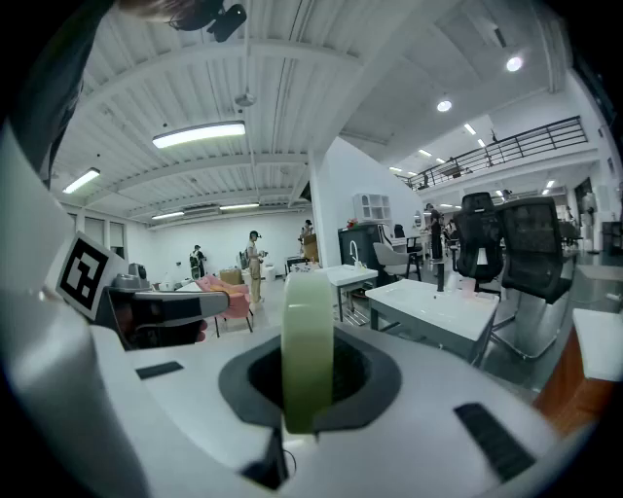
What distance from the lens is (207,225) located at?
14.786 feet

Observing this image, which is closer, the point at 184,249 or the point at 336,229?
the point at 336,229

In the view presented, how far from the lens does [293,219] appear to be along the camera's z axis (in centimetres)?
549.3

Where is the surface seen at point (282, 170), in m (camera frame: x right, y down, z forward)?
(-0.756, -1.779, 3.108)

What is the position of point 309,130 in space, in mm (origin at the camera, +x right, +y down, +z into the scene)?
(-103, -1830, 1933)

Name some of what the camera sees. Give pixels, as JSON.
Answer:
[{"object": "soap dish", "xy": [308, 340]}]

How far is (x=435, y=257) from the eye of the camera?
11.936ft

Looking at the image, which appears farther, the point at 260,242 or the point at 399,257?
the point at 260,242

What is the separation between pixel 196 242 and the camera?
4.37 metres

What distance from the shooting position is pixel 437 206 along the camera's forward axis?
507.0 centimetres

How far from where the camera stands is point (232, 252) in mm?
4806

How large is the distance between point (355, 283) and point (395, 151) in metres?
7.68

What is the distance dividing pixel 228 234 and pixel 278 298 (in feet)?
10.24

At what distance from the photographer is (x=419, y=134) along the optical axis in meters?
4.57

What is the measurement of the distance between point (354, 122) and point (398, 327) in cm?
716.3

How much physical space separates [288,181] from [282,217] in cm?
184.0

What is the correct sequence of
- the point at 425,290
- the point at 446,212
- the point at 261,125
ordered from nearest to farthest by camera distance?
the point at 425,290 < the point at 261,125 < the point at 446,212

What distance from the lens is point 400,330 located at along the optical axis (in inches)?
37.54
